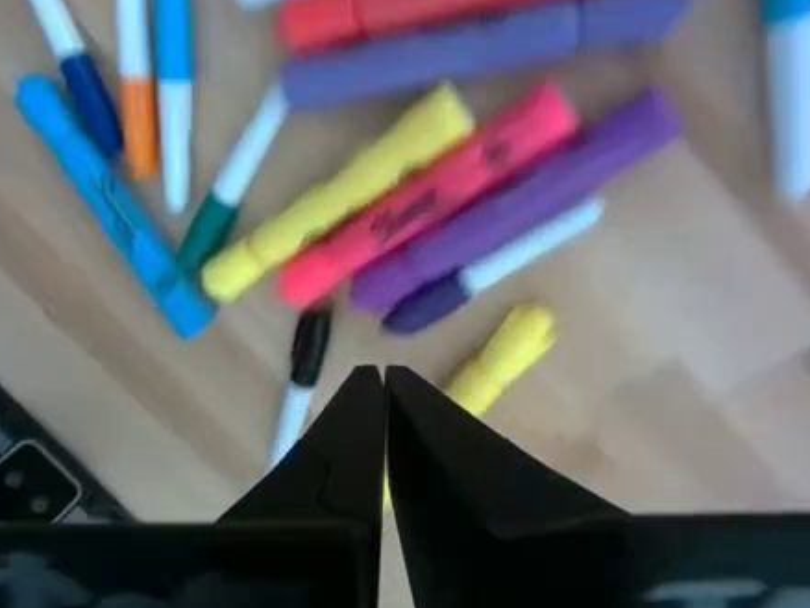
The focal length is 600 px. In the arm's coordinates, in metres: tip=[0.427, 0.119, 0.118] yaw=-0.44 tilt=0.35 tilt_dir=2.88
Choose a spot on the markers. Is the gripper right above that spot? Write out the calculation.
Markers: at (454, 158)
Going straight down, the gripper lands at: (475, 228)
Error right in the picture ≈ -0.008 m
Error up in the picture ≈ 0.023 m
Picture right, in the arm's axes = (cos(yaw), sin(yaw)) = (cos(-0.44), sin(-0.44)) = (0.905, -0.426)
Picture up, in the arm's axes = (-sin(yaw), cos(yaw)) = (0.426, 0.905)
Move = error right × picture right + error up × picture up = -0.008 × (0.905, -0.426) + 0.023 × (0.426, 0.905) = (0.003, 0.024) m
New position = tip + move = (0.427, 0.119) + (0.003, 0.024) = (0.430, 0.143) m
Distance to move = √(0.003² + 0.024²) = 0.024 m
Lined up (within 0.02 m)? 0.024 ≥ 0.02, so no
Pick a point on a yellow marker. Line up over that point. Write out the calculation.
Yellow marker: at (502, 359)
Going straight down, the gripper lands at: (475, 228)
Error right in the picture ≈ 0.015 m
Error up in the picture ≈ -0.048 m
Picture right, in the arm's axes = (cos(yaw), sin(yaw)) = (cos(-0.44), sin(-0.44)) = (0.905, -0.426)
Picture up, in the arm's axes = (-sin(yaw), cos(yaw)) = (0.426, 0.905)
Move = error right × picture right + error up × picture up = 0.015 × (0.905, -0.426) + (-0.048) × (0.426, 0.905) = (-0.007, -0.050) m
New position = tip + move = (0.427, 0.119) + (-0.007, -0.050) = (0.420, 0.069) m
Distance to move = √((-0.007)² + (-0.050)²) = 0.050 m
Lined up before moving (within 0.02 m)? 0.050 ≥ 0.02, so no
